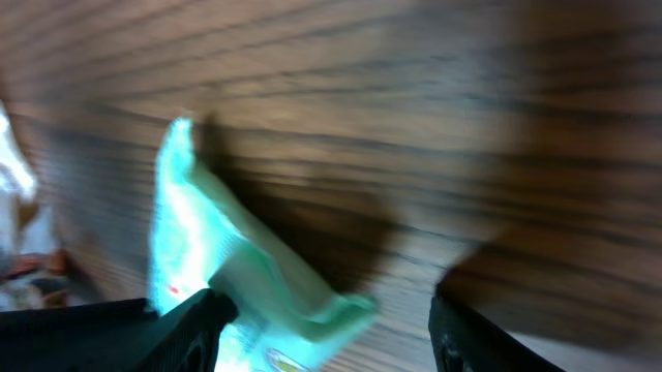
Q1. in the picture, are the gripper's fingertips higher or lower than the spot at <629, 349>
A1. In the picture, the gripper's fingertips appear higher than the spot at <629, 349>.

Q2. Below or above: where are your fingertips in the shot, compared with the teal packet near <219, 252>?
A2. The fingertips appear below the teal packet near <219, 252> in the shot.

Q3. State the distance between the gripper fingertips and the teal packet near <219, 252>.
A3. The fingertips are 3.4 centimeters from the teal packet near <219, 252>.

